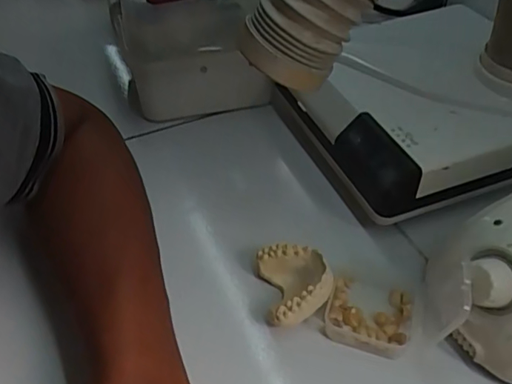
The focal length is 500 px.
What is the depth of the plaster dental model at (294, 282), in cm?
34.7
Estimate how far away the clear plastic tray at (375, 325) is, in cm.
34.0
